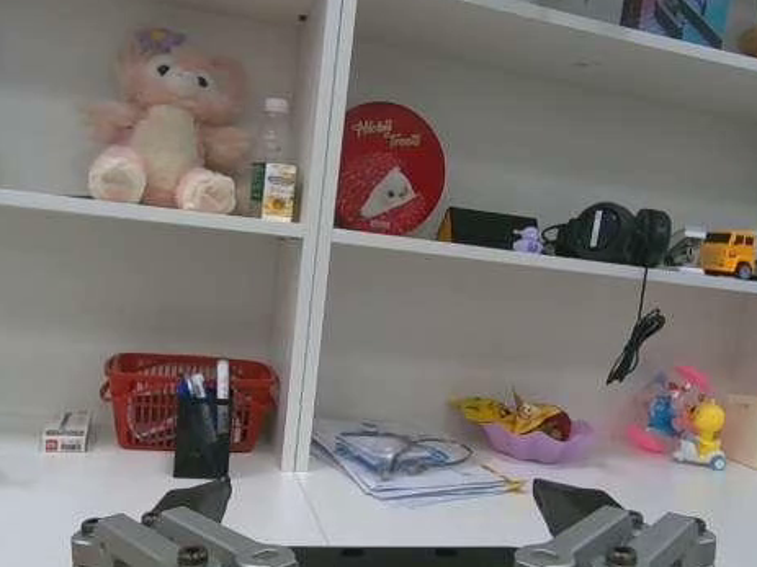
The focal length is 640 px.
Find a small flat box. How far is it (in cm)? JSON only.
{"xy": [67, 430], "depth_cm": 89.7}
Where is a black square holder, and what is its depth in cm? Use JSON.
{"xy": [201, 433], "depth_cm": 82.4}
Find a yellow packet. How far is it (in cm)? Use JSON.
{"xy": [530, 422], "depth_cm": 107.5}
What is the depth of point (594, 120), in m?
1.188
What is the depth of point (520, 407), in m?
1.101
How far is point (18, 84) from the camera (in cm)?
94.8
